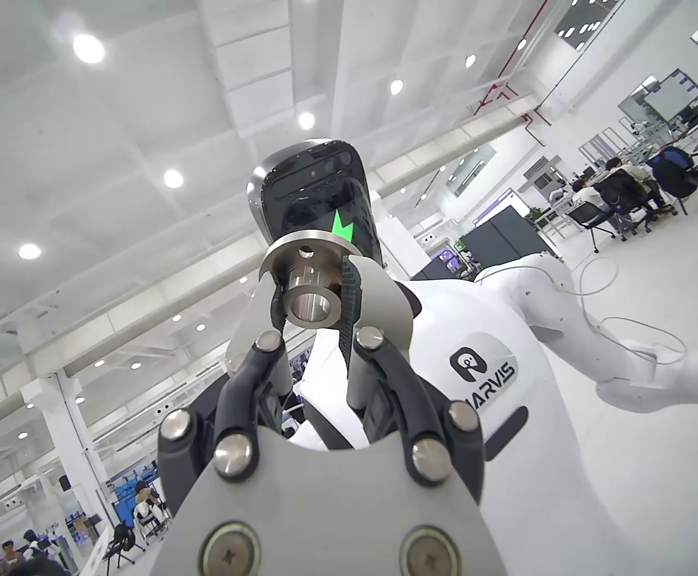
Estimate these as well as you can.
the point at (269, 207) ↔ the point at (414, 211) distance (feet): 24.1
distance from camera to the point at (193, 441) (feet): 0.2
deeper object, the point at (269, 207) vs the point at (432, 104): point at (432, 104)
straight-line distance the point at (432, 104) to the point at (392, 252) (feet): 11.0
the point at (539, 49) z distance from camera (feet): 17.0
